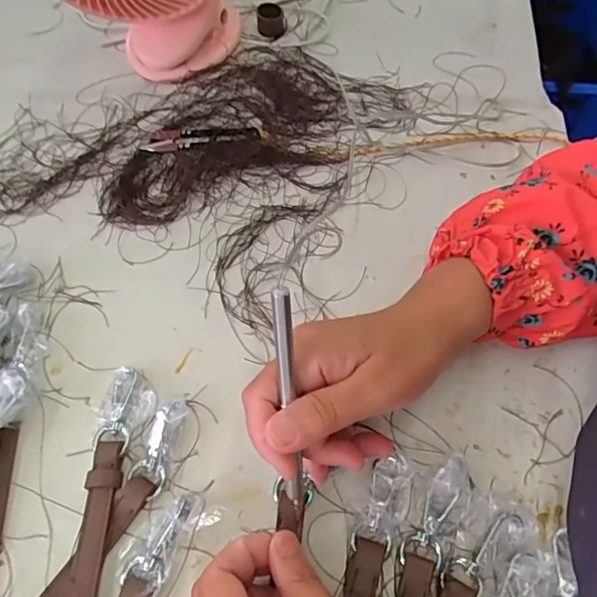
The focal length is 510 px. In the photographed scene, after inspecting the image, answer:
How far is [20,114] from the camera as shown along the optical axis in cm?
43.2

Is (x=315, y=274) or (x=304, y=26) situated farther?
(x=304, y=26)

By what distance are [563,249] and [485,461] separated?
0.442 ft

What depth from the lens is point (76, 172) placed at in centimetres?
41.2

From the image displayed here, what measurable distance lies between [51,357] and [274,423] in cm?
18.4

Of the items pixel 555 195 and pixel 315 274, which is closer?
pixel 555 195

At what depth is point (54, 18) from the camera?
480 millimetres

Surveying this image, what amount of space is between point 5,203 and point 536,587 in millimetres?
441

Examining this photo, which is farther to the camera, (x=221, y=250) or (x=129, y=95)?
(x=129, y=95)

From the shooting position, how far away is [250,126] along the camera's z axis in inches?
16.88

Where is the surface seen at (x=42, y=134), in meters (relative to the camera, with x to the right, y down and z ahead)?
(-0.217, -0.139, 0.427)

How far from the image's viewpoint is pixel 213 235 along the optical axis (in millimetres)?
385

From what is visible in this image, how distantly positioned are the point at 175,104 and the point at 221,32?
82 millimetres

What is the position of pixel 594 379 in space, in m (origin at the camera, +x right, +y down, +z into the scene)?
(0.191, 0.053, 0.329)

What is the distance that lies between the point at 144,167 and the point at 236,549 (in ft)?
0.97

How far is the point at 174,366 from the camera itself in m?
0.34

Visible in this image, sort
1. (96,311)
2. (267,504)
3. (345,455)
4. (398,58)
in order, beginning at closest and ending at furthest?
(345,455), (267,504), (96,311), (398,58)

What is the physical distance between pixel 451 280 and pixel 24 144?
363 millimetres

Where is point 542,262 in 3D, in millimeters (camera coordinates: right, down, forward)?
(140, -21, 293)

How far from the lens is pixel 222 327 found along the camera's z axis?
1.160 ft

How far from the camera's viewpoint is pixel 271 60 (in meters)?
0.46

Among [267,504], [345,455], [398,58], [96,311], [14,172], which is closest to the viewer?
[345,455]

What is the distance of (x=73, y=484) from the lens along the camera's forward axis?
30.6 cm
